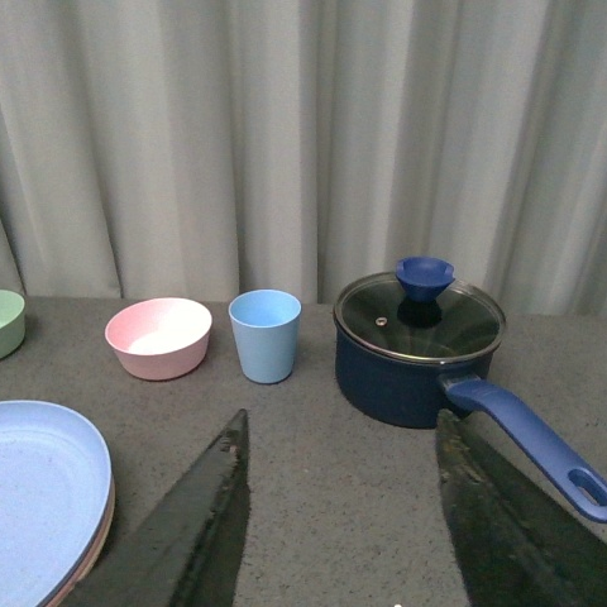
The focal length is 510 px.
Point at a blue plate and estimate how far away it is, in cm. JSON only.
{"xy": [0, 486], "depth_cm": 42.0}
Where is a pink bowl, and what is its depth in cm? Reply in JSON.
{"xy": [157, 338], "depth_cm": 62.5}
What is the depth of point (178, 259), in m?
0.69
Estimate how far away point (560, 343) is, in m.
0.64
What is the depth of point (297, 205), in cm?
65.1
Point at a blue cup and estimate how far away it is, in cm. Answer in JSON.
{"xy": [263, 315], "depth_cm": 58.2}
